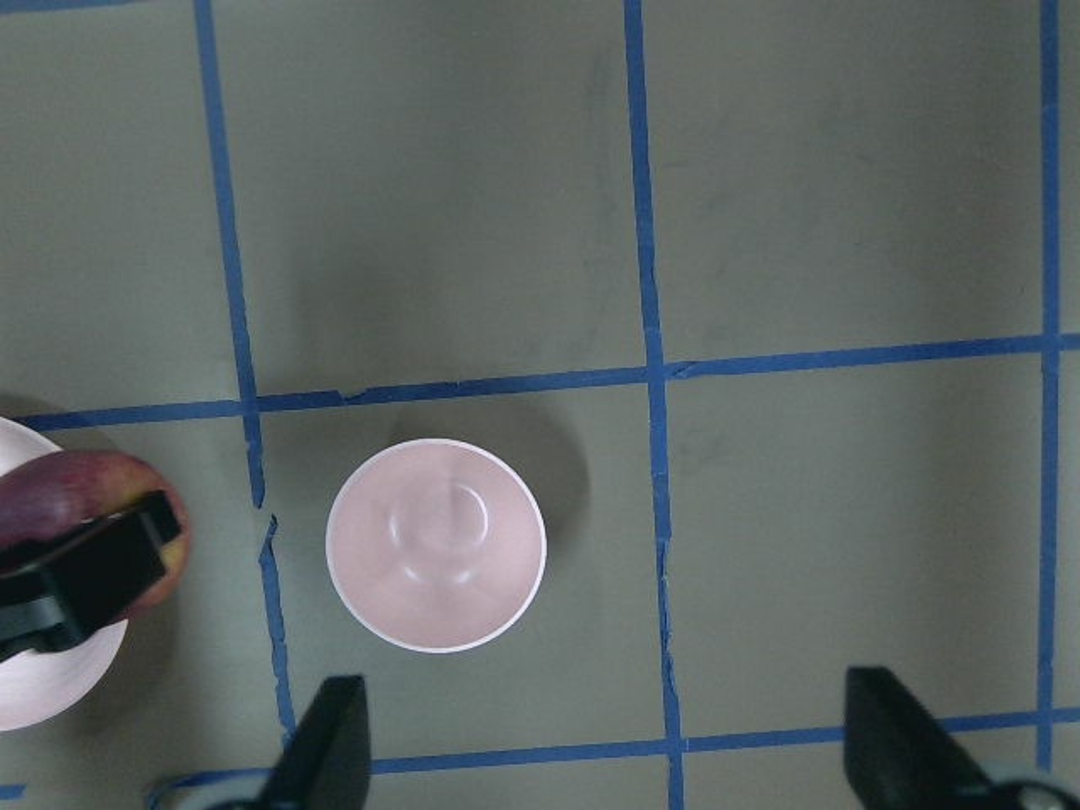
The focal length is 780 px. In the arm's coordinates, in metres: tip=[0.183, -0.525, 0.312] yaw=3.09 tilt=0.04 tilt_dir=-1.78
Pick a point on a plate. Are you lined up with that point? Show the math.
Plate: pixel (436, 540)
Where the gripper would land: (565, 472)
Offset right in the image ≈ -0.078 m
Offset up in the image ≈ -0.040 m
Image right, in the arm's axes = (cos(yaw), sin(yaw)) = (cos(3.09), sin(3.09)) = (-0.999, 0.052)
Image up, in the arm's axes = (-sin(yaw), cos(yaw)) = (-0.052, -0.999)
Move = offset right · image right + offset up · image up = -0.078 · (-0.999, 0.052) + (-0.040) · (-0.052, -0.999) = (0.080, 0.036) m
Target = tip + move = (0.183, -0.525) + (0.080, 0.036) = (0.263, -0.489) m
Length of the move = √(0.080² + 0.036²) = 0.088 m
Lined up (within 0.02 m)? 0.088 ≥ 0.02, so no
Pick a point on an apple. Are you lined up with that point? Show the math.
Apple: pixel (64, 488)
Where the gripper would land: (565, 472)
Offset right in the image ≈ -0.204 m
Offset up in the image ≈ 0.020 m (measured in the arm's xy plane; from this camera angle, the point appears below the landing spot)
Image right, in the arm's axes = (cos(yaw), sin(yaw)) = (cos(3.09), sin(3.09)) = (-0.999, 0.052)
Image up, in the arm's axes = (-sin(yaw), cos(yaw)) = (-0.052, -0.999)
Move = offset right · image right + offset up · image up = -0.204 · (-0.999, 0.052) + 0.020 · (-0.052, -0.999) = (0.203, -0.031) m
Target = tip + move = (0.183, -0.525) + (0.203, -0.031) = (0.386, -0.556) m
Length of the move = √(0.203² + (-0.031)²) = 0.205 m
Lined up (within 0.02 m)? 0.205 ≥ 0.02, so no
